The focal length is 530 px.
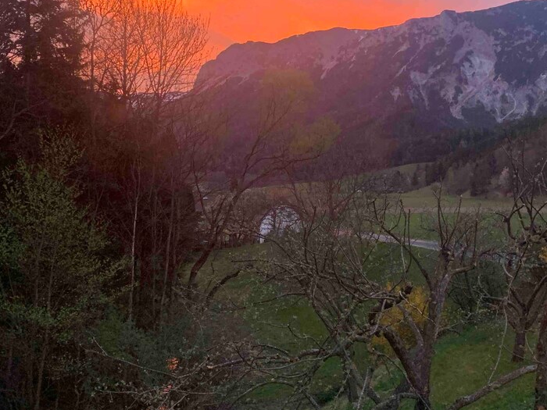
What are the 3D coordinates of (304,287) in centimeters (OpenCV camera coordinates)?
(37, 96, 636)

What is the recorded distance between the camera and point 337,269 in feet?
25.0

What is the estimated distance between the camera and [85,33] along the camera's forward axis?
725 inches

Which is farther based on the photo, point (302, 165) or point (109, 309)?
point (302, 165)

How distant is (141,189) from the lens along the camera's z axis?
18981 millimetres

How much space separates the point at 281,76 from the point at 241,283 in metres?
19.1

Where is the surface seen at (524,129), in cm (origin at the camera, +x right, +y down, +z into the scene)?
(2544, -771, 5298)

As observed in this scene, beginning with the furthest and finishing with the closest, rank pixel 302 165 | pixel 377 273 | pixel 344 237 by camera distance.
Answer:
pixel 377 273
pixel 302 165
pixel 344 237

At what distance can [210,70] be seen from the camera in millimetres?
26583

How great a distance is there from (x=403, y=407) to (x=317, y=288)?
999 cm

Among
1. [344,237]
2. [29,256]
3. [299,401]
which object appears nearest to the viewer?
[299,401]

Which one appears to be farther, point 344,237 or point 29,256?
point 29,256

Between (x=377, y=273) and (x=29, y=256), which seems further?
(x=377, y=273)

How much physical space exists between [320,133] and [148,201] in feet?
36.5

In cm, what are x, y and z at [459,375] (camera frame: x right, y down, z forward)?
(569, 516, 1648)

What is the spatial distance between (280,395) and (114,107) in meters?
11.6

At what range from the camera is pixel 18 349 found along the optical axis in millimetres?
14227

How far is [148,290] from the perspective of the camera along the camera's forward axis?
18.9 metres

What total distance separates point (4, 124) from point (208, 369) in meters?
13.7

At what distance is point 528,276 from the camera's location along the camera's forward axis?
13.6 metres

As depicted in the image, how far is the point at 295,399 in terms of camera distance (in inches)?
241

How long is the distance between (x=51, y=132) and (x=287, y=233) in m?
9.57

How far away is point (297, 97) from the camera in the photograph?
78.9ft
